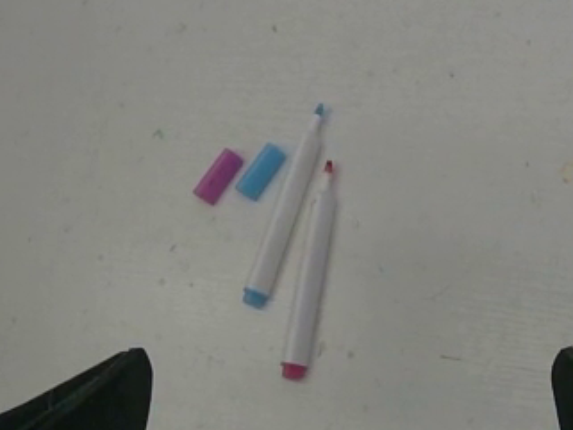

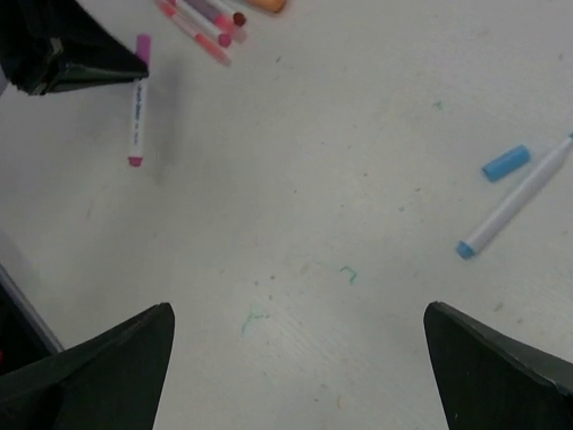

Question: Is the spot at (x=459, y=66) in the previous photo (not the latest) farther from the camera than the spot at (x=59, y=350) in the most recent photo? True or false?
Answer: False.

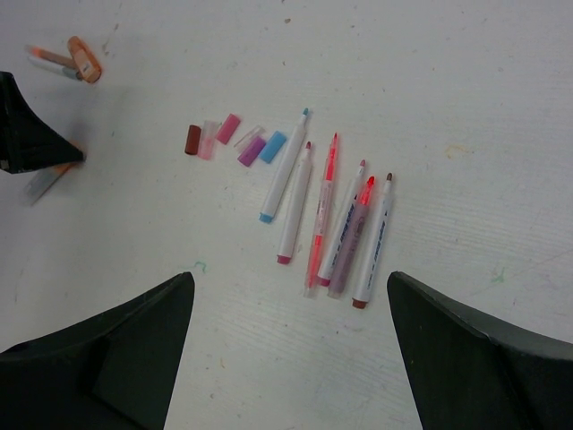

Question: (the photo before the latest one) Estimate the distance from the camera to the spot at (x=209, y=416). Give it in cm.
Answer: 35.2 cm.

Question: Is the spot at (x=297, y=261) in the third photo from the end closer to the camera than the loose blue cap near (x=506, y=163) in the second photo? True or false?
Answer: False.

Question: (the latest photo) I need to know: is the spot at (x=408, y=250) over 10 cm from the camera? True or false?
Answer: True.

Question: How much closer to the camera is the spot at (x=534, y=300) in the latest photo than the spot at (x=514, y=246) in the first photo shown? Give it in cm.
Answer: 8.5 cm.

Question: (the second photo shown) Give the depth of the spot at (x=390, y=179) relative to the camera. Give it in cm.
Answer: 34.4 cm.

